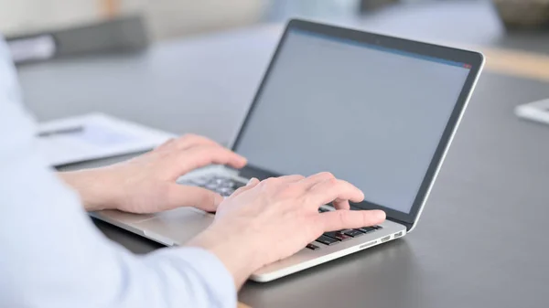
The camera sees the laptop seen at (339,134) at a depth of five feet.
